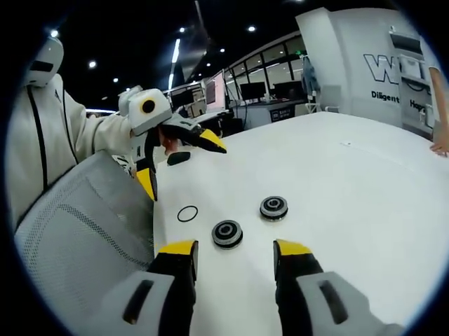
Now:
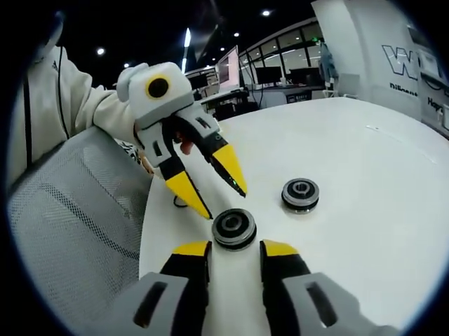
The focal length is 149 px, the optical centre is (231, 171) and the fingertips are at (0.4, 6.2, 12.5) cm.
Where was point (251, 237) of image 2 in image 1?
[239, 239]
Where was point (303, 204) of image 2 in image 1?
[275, 215]
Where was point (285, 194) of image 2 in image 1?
[262, 208]
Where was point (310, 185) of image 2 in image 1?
[280, 200]
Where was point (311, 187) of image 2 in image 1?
[281, 202]
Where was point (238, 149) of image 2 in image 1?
[224, 169]
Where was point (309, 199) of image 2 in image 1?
[280, 210]
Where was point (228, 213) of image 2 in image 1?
[222, 223]
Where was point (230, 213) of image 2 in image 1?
[224, 223]
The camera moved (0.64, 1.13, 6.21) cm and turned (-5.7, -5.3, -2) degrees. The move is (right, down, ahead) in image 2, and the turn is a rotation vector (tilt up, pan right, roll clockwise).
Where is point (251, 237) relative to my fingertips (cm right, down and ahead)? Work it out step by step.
In image 1: (239, 239)
Lens distortion: too large to triangulate
Estimated depth ~ 12.2 cm
Right of the camera ~ 1.8 cm
Down from the camera ~ 5.8 cm
From the fingertips = (right, down, depth) - fingertips = (1.8, 5.8, 12.2) - (0.4, 6.2, 12.5) = (1.4, -0.4, -0.3) cm
Is that point where the fingertips would close? yes
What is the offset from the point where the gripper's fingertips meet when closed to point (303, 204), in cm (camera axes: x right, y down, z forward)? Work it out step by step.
In image 1: (275, 215)
Lens distortion: too large to triangulate
Estimated depth ~ 13.2 cm
Right of the camera ~ 7.1 cm
Down from the camera ~ 3.2 cm
From the fingertips = (right, down, depth) - fingertips = (7.1, 3.2, 13.2) - (0.4, 6.2, 12.5) = (6.7, -3.0, 0.7) cm
Is that point where the fingertips would close? no
